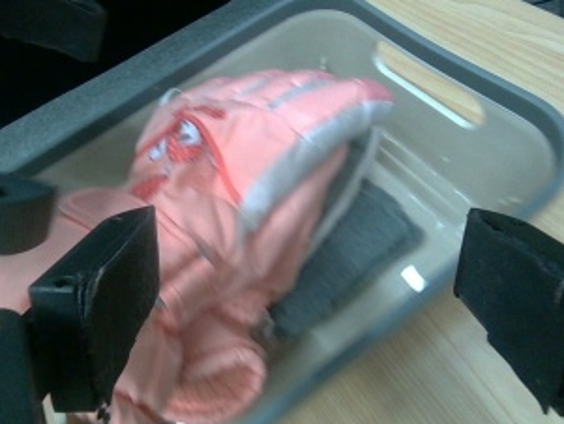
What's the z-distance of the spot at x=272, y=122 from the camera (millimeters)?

171 millimeters.

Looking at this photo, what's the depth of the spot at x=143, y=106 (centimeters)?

24.8 centimeters.

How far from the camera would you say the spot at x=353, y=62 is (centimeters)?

27.9 centimeters.

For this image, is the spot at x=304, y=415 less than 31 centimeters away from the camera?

Yes.

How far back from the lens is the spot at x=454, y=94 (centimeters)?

22.9 centimeters.

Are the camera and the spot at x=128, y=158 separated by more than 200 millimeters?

Yes.

